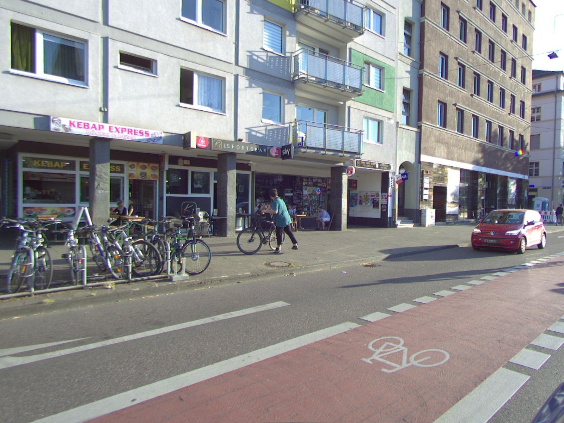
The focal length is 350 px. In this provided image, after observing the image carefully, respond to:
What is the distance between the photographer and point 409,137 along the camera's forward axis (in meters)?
20.6

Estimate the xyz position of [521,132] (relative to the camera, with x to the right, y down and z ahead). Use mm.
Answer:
(22525, -7187, 32123)

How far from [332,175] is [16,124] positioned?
41.5 ft

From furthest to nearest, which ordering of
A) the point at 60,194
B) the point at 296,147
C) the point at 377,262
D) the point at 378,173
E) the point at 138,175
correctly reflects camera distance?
the point at 378,173, the point at 60,194, the point at 296,147, the point at 138,175, the point at 377,262

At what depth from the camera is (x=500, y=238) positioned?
38.2ft

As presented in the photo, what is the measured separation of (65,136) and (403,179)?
58.9ft

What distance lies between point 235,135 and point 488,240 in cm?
980

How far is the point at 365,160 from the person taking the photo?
57.7 ft

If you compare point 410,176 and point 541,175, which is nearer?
point 410,176

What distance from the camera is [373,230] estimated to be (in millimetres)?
17190

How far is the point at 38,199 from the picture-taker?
14.1 meters

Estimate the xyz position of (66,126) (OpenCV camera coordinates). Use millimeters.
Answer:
(-5969, -2278, 9861)

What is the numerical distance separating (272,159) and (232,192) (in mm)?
3220

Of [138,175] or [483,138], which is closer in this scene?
[138,175]

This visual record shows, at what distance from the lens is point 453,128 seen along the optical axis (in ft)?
76.8

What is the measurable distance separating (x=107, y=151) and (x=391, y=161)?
46.0 ft

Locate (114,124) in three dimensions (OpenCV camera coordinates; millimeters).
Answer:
(-5039, -2516, 10655)

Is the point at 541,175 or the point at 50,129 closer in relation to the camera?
the point at 50,129

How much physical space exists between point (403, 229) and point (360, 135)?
5.19 metres

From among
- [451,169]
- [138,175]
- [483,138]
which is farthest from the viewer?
[483,138]

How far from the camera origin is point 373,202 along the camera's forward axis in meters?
20.7

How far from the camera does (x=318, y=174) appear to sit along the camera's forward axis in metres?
19.5

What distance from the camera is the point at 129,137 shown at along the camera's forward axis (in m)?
10.9
